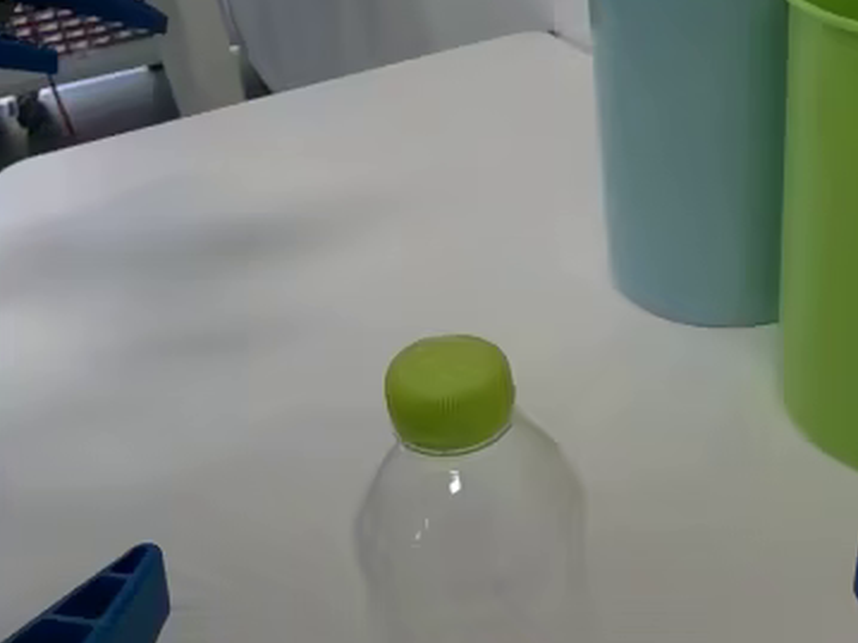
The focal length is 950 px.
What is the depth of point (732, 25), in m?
0.46
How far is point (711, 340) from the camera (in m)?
0.56
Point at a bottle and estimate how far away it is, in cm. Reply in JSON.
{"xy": [469, 553], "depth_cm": 23.2}
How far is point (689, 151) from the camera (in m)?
0.51
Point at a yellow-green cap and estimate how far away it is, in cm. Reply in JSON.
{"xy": [431, 393], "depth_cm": 22.2}
